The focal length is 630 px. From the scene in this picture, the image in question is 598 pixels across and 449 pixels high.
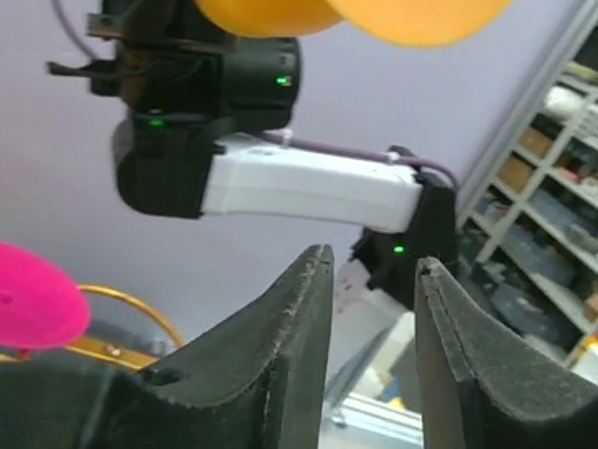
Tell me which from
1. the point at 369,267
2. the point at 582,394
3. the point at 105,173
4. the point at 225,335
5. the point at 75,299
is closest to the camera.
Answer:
the point at 582,394

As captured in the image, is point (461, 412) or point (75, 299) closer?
point (461, 412)

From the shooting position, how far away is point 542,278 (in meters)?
4.924

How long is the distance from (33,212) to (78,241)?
65 millimetres

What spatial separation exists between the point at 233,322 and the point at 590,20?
2.839 ft

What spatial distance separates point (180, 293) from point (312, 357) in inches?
31.98

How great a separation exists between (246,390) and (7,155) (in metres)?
0.805

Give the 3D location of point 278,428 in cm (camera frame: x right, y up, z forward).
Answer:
(-0.2, -2.6, 8.2)

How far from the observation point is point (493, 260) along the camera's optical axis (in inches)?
210.78

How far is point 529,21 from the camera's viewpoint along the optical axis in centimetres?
81.7

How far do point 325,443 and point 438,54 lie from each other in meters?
0.574

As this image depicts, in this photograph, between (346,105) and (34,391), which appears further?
(346,105)

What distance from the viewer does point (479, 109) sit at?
0.862 metres

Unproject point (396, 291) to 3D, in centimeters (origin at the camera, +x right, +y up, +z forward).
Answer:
(8.8, -5.9, 56.3)

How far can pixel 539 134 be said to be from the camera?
5.651m

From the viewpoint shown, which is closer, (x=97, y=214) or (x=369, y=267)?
(x=369, y=267)

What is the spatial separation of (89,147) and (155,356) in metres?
0.291

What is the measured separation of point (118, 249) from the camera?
34.14 inches

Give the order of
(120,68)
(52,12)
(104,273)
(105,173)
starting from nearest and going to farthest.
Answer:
(120,68) → (52,12) → (105,173) → (104,273)

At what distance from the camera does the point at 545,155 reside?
543.5cm

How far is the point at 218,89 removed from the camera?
436 mm

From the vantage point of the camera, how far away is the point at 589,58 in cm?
562.2

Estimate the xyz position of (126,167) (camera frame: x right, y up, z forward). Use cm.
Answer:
(-11.4, 3.9, 43.7)
